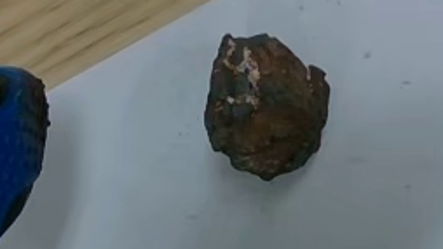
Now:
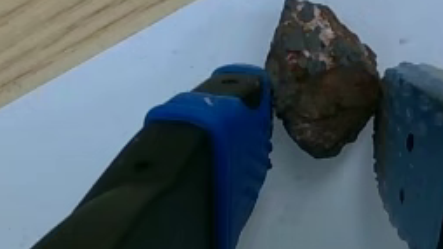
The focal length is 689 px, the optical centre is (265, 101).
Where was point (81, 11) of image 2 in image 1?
[66, 32]
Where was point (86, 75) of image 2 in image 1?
[71, 91]
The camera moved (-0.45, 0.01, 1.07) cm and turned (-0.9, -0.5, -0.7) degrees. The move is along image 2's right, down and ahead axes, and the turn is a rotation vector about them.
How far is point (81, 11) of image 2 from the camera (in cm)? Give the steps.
In image 1: (66, 32)
Lens distortion: small
With the camera's turn undone = (66, 32) rotated by (0.9, 0.5, 0.7) degrees = (73, 19)
Shift in x = 73 − 81 = -8 px, too small to triangulate
Depth by eye ≈ 12.2 cm
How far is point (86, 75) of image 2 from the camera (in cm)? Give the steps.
In image 1: (71, 91)
Lens distortion: small
With the camera's turn undone = (71, 91) rotated by (0.9, 0.5, 0.7) degrees = (78, 78)
Shift in x = 78 − 86 = -8 px, too small to triangulate
Depth by eye ≈ 12.4 cm
